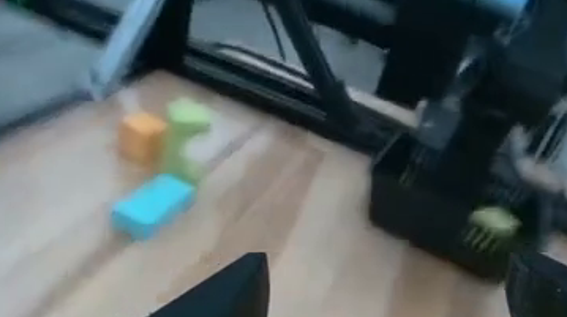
Which way should the camera pan to bring the orange block @ (141, 128) to the middle of the frame: right or left?
A. right
B. left
B
Judged from the camera's view, is the sentence 'the orange block @ (141, 128) is not on the gripper's left' true or false?
A. true
B. false
B
Sweeping your gaze down the frame from its upper edge, which would you notice first, the orange block @ (141, 128) or the light-blue block @ (146, 212)?
A. the light-blue block
B. the orange block
B
